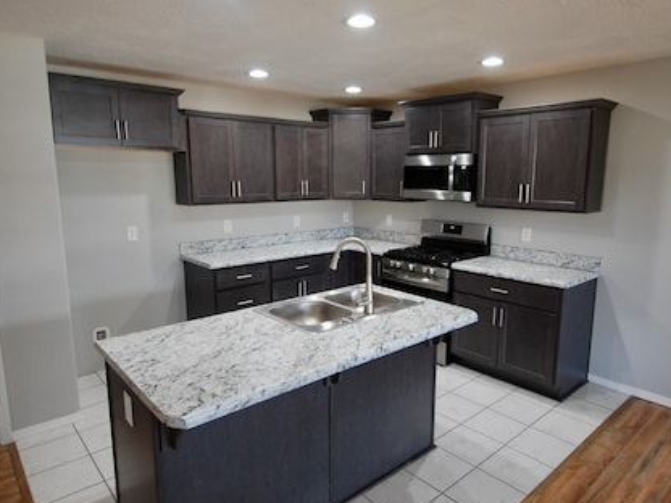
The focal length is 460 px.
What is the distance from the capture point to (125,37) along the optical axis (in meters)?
2.70

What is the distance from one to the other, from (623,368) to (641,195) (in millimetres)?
1322

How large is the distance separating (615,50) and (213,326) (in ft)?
9.70

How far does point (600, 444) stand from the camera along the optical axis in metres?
2.85

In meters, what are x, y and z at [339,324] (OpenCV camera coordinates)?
(0.02, 0.36, 2.31)

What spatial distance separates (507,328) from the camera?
352 centimetres

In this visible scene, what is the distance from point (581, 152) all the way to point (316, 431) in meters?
2.63

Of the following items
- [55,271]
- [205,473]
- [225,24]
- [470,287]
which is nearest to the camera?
[205,473]

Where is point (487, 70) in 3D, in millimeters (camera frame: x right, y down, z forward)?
(1166, -1386, 3408)

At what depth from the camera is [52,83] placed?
3155mm

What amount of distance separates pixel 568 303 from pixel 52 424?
3601 millimetres

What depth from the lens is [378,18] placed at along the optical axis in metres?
2.30

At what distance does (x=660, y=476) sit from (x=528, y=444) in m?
0.69

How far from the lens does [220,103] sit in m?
4.25

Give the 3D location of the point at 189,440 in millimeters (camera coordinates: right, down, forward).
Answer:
(-541, 705, 1764)

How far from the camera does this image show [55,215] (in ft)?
9.62

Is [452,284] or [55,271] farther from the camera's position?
[452,284]

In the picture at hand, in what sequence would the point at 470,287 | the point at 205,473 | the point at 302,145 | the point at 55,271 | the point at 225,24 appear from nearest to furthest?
the point at 205,473
the point at 225,24
the point at 55,271
the point at 470,287
the point at 302,145

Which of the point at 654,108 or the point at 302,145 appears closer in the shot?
the point at 654,108

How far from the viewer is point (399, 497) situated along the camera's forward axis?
2413 mm

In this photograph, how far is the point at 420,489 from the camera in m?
2.48

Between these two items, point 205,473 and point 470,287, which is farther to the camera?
point 470,287

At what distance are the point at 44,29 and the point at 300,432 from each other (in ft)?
8.31
